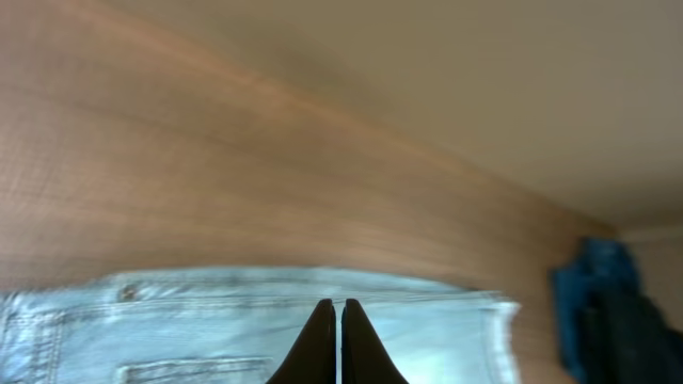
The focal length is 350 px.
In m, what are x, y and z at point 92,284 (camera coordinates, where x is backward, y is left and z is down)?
(-0.241, 0.176, 0.064)

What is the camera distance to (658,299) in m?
0.766

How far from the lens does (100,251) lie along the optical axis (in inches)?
9.80

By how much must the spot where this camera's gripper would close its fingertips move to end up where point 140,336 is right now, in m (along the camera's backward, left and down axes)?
(-0.152, 0.145, 0.070)

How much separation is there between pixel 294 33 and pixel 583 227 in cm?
72.2

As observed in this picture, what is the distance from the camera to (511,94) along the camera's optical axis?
1.230 ft

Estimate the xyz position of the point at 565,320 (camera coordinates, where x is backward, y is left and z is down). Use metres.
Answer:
(-0.568, -0.370, 0.212)

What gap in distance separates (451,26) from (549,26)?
0.080 metres

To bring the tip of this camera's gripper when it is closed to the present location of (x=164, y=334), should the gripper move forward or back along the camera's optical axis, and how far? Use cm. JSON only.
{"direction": "forward", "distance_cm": 16.1}

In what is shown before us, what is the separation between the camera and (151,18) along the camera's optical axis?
1.014 feet

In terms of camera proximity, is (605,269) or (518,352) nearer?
(518,352)

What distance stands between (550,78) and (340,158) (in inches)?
9.11

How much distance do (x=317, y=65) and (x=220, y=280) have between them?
0.743 ft

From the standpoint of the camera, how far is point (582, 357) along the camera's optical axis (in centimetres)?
55.4

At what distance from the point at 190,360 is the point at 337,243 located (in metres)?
0.170

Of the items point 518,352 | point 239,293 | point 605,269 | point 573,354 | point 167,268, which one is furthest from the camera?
point 605,269

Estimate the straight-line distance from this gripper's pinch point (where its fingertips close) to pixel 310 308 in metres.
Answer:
0.246

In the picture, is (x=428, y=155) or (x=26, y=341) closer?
(x=26, y=341)

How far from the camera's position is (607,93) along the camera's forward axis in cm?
36.2

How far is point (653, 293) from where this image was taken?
775 mm

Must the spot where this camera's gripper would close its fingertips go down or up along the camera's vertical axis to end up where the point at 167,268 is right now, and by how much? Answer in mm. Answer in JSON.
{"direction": "down", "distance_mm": 25}

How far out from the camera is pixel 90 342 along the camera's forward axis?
23.1 centimetres

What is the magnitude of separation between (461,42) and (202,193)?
268 mm

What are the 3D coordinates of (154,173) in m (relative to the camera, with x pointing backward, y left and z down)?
(-0.285, 0.155, -0.016)

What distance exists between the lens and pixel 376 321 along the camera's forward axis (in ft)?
1.199

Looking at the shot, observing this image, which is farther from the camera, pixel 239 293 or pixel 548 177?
pixel 548 177

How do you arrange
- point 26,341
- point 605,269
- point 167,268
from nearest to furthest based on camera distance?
point 26,341
point 167,268
point 605,269
